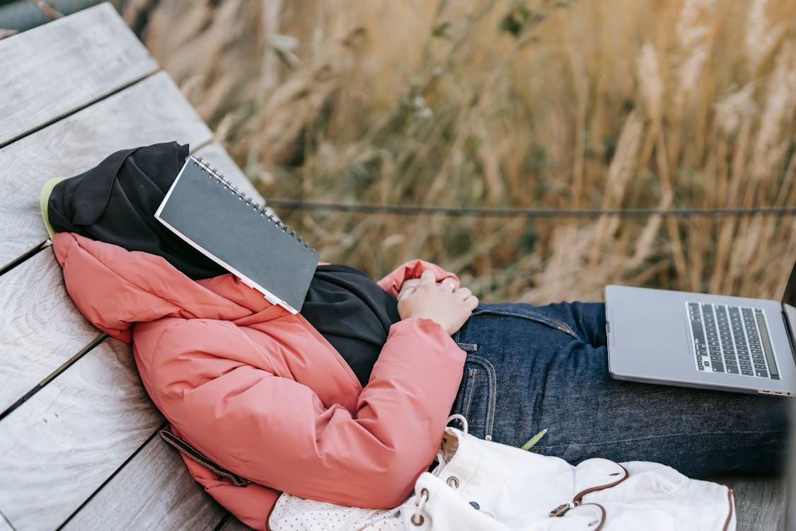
A straight line from the spiral notebook located at x=239, y=235 to the blue jeans located at x=598, y=405 would be 0.52m long.
The range from the camera to the spot at x=536, y=425 is 1.42m.
The picture puts the laptop keyboard at a depth of 1.49m.
The estimated depth of the spiral notebook from the camera is 1.42m.
The blue jeans lie at roughly 1.42m from the camera.
